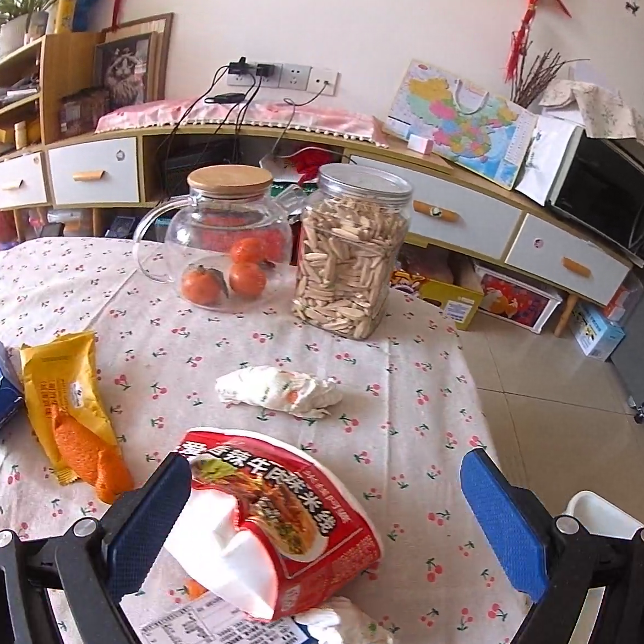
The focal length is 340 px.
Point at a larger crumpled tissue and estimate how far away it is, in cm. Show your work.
Location: (278, 389)
Endpoints: (219, 377), (337, 403)
Size in pixels = sqrt((337 - 219)^2 + (403 - 377)^2) = 121 px
Actual size: about 9.4 cm
Distance = focal length * actual size / size in pixels = 340 * 9.4 / 121 = 26.4 cm
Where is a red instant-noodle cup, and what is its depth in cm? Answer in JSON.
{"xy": [289, 521], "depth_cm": 14.4}
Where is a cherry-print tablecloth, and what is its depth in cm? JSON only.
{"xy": [421, 394], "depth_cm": 29.6}
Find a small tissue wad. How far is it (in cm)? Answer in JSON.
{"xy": [350, 631], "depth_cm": 13.1}
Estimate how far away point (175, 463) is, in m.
0.096
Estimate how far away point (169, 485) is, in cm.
9.0
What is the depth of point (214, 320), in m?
0.317
